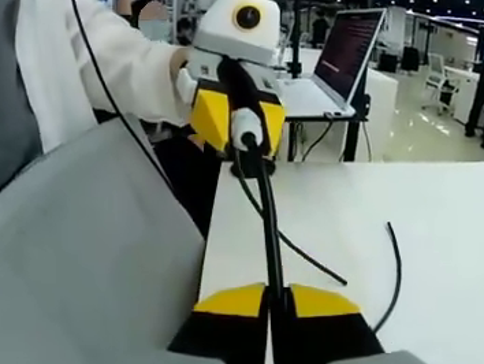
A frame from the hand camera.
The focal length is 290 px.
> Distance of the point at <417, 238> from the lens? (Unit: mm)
442 mm
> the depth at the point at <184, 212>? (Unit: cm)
44.7 cm
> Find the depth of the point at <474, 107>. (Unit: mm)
2592 mm
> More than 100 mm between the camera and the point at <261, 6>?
yes
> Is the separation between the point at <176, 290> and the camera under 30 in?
yes
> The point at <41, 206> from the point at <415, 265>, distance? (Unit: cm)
50.1 cm
